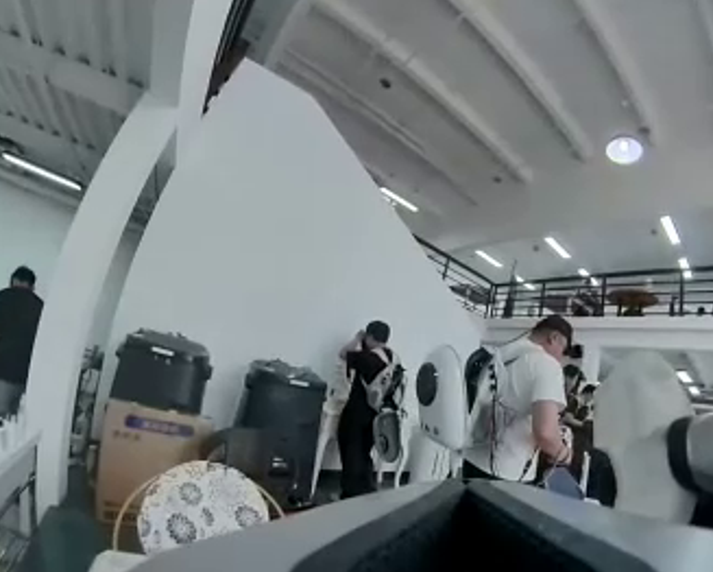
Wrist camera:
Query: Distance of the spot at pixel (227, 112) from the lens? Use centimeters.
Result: 285.1
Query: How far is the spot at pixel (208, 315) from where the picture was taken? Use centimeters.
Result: 260.6
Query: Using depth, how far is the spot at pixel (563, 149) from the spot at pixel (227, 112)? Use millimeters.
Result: 5463
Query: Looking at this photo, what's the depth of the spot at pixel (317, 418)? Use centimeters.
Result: 223.3
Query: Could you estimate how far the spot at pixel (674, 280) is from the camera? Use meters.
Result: 3.544
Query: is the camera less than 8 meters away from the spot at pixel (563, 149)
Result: yes
